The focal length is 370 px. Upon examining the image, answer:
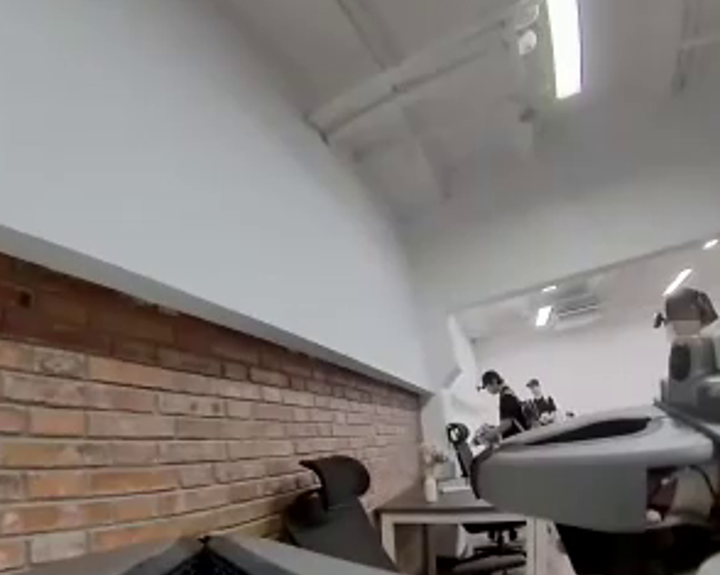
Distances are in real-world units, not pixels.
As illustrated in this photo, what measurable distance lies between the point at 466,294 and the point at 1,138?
3358mm

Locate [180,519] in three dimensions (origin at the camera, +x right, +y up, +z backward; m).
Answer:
(-0.369, -0.531, -0.656)

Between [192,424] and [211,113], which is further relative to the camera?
[211,113]

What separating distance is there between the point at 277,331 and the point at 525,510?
3.243ft

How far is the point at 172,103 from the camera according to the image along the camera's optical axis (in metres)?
0.926

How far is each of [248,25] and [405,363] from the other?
217.5 centimetres

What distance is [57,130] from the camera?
1.727ft

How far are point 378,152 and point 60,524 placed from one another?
3.055 meters

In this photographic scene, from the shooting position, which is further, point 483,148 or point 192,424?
point 483,148

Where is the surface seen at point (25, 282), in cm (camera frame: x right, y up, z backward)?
(-60.1, 3.3, -49.3)

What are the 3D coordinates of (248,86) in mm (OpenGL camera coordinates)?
(-418, 890, -1502)

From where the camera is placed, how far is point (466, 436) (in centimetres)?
288.2

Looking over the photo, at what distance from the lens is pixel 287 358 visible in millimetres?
1326

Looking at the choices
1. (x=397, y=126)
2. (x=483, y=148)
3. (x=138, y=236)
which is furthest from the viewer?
(x=483, y=148)

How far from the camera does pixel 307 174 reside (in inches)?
69.41

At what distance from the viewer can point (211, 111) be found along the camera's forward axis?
112.5cm

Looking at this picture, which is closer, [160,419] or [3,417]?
[3,417]

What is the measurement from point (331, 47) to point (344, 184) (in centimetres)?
82.5

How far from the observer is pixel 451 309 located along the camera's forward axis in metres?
3.398

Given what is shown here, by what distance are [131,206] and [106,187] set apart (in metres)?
0.066

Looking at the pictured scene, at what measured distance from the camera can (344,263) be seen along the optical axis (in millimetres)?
1824

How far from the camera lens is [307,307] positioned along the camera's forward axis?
1.290 m

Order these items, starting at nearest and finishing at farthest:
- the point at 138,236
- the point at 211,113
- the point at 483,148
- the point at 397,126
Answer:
the point at 138,236 < the point at 211,113 < the point at 397,126 < the point at 483,148
